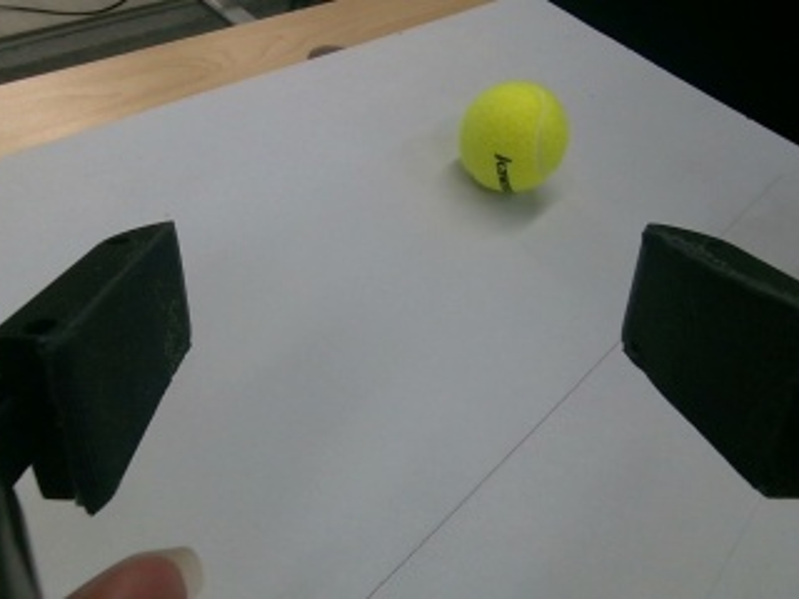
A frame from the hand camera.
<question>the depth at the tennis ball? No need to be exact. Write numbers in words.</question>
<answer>three hundred eight millimetres</answer>
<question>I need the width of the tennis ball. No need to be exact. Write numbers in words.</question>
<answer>sixty-three millimetres</answer>
